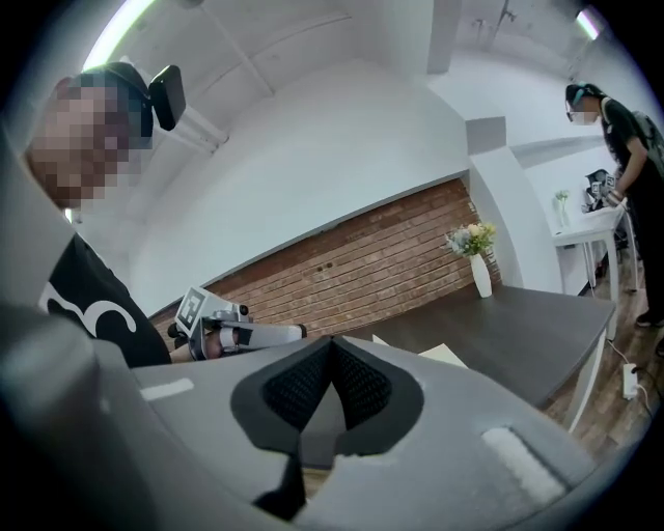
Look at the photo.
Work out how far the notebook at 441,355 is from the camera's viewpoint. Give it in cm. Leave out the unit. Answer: 37.6
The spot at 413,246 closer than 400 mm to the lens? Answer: no
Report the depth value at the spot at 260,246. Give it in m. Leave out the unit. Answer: 0.995
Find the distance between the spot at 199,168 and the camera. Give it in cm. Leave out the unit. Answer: 127.5
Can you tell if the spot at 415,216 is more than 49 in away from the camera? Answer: no
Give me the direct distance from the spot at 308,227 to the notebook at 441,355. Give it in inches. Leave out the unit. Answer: 34.1
